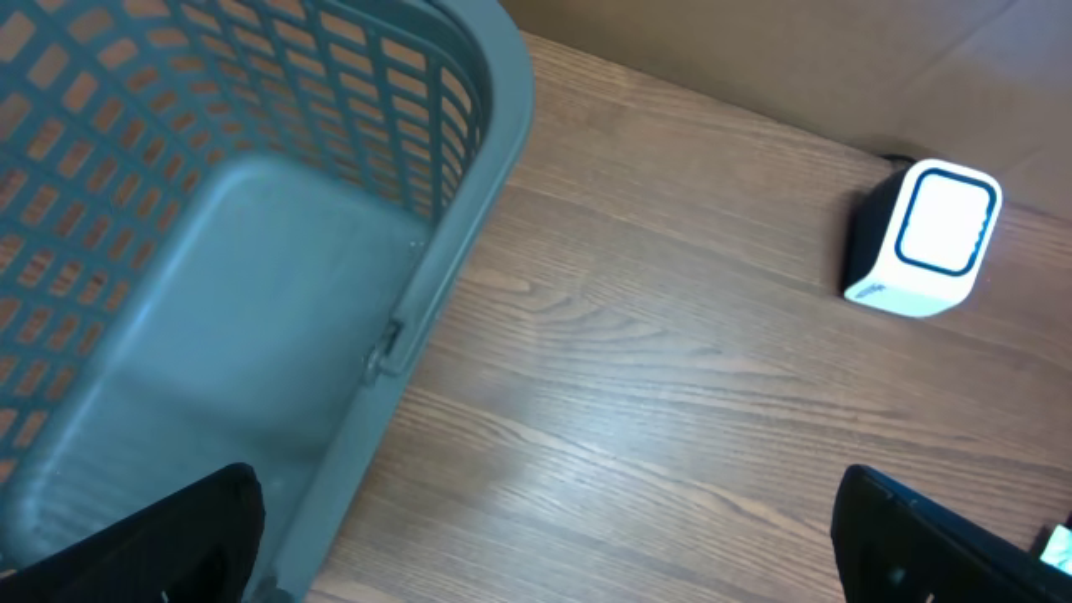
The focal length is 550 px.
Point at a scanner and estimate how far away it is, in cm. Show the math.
Pixel: (930, 238)
Edges: (893, 313), (942, 162)
Apparent span = sqrt((942 - 893)^2 + (313 - 162)^2) = 159 px
Actual span ≈ 14.0 cm
Depth = focal length * actual span / apparent span = 550 * 14.0 / 159 = 48.4 cm
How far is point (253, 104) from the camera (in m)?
0.406
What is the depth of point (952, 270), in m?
0.468
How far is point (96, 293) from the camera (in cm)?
41.1
